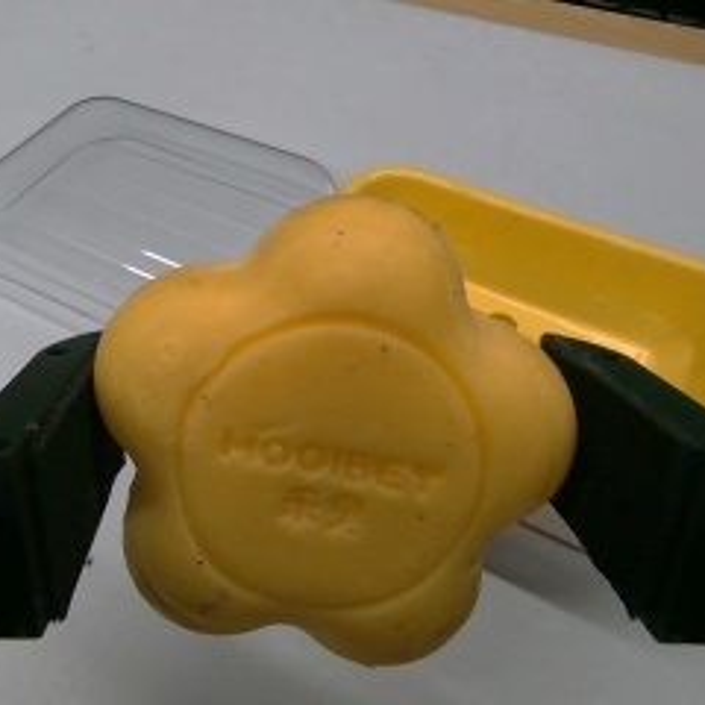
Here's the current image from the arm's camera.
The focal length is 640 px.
> Is the flower-shaped yellow soap more than 2 cm wide? (Y/N)
Y.
> Considering only horizontal position, should the yellow dish @ column 562, row 277 be moved right or left to be centred in the frame?
Left.
> From the camera's view, compared with the yellow dish @ column 562, row 277, is the flower-shaped yellow soap right or left?
Left.
> In screen terms, is the yellow dish @ column 562, row 277 up or down from the flower-shaped yellow soap?
Up.
> If someone dragged the flower-shaped yellow soap to the yellow dish @ column 562, row 277, would that drag bring the object closer to the camera or farther from it?
Farther.
